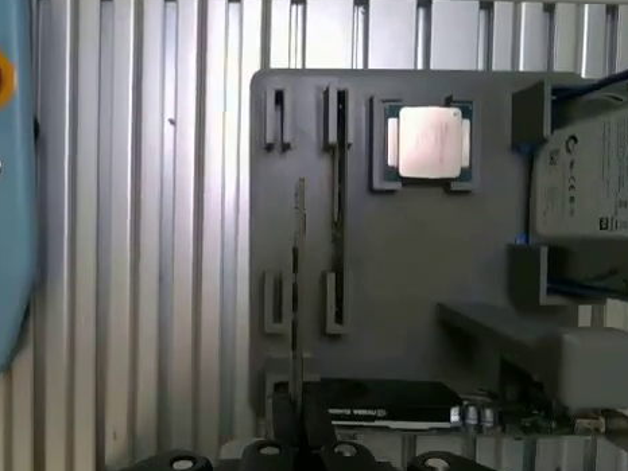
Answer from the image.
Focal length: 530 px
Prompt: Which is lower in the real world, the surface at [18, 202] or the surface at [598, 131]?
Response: The surface at [18, 202].

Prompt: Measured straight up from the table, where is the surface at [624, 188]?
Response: 9.2 cm.

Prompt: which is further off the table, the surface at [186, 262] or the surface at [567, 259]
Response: The surface at [567, 259].

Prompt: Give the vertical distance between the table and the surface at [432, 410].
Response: 7.9 cm.

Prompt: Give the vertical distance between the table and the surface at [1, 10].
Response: 3.9 cm.

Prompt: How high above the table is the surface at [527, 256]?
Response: 3.0 cm.

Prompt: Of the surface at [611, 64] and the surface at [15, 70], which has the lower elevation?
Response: The surface at [611, 64].

